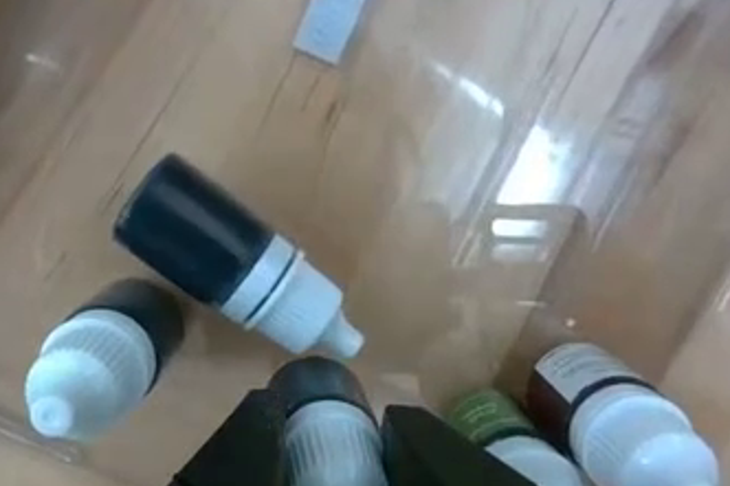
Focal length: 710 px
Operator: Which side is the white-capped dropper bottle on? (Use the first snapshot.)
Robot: left
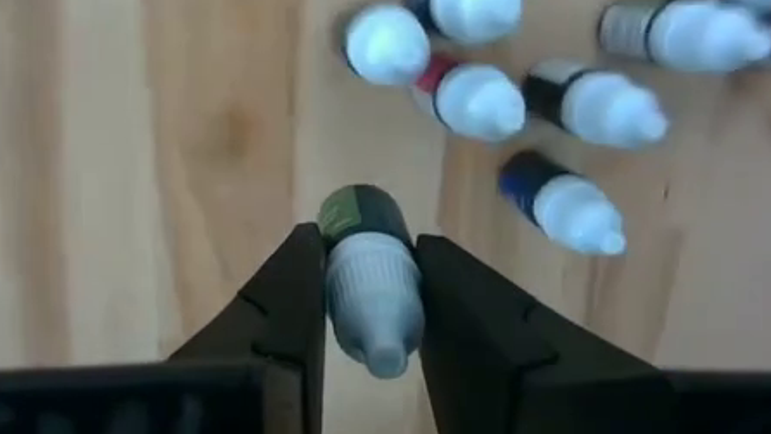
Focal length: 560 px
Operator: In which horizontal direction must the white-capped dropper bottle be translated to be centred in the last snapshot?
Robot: left
